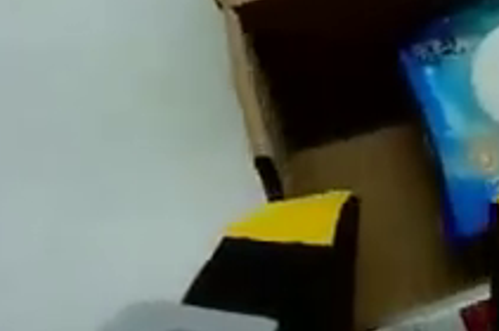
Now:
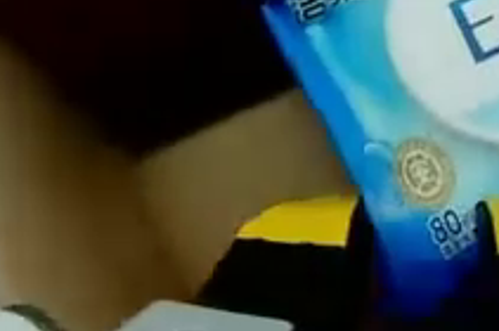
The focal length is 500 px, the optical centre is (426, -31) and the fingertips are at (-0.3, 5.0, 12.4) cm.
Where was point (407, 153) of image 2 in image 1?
[475, 143]
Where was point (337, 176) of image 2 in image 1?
[429, 153]
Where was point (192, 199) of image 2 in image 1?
[328, 177]
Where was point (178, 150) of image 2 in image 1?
[323, 148]
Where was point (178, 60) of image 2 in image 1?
[341, 85]
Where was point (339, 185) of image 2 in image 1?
[429, 159]
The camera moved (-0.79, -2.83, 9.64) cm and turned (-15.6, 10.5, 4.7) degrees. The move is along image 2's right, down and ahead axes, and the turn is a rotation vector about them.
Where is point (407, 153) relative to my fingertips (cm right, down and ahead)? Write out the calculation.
Same point in image 1: (475, 143)
Lens distortion: small
With the camera's turn undone = (475, 143) rotated by (15.6, -10.5, -4.7) degrees = (390, -1)
Parallax in y = -1 - 153 = -154 px
Pixels from centre = -1 - (-31) = 30 px
Depth = (focal length · move down - pixels from centre · move ahead) / parallax = (500 · (-2.83) - 30 · 9.64) / (-154) = (-1415 - 289.2) / (-154) = -1704.2 / (-154) = 11.1 cm
Right of the camera ≈ -0.4 cm
Down from the camera ≈ 4.3 cm
Offset = (right, down, depth) - fingertips = (-0.4, 4.3, 11.1) - (-0.3, 5.0, 12.4) = (-0.1, -0.7, -1.3) cm
Would closing now pinch that exact spot? yes
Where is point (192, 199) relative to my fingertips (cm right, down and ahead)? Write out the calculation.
Same point in image 1: (328, 177)
Lens distortion: too large to triangulate
Estimated depth ≈ 13.1 cm
Right of the camera ≈ -7.3 cm
Down from the camera ≈ 7.2 cm
Offset = (right, down, depth) - fingertips = (-7.3, 7.2, 13.1) - (-0.3, 5.0, 12.4) = (-7.0, 2.2, 0.7) cm
Would closing now pinch that exact spot? no
